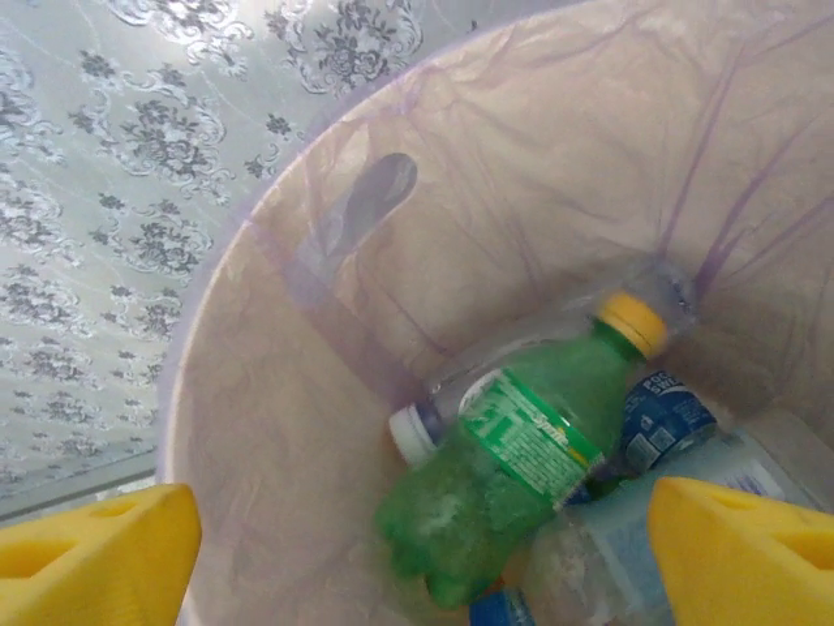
[request] Which vertical direction in the frame gets the bin at (592, 133) over to the labelled green plastic bottle at (525, 444)?
[reply] Down.
[request] Which side of the bin at (592, 133) are the jaws on in the picture, left or right?
[reply] Left.
[request] Determine whether a 7 cm forward translation of the gripper leaves the fingertips short of the point level with the labelled green plastic bottle at (525, 444).
[reply] Yes.
[request] In terms of horizontal position, is the gripper to the right of the labelled green plastic bottle at (525, 444)?
[reply] No.
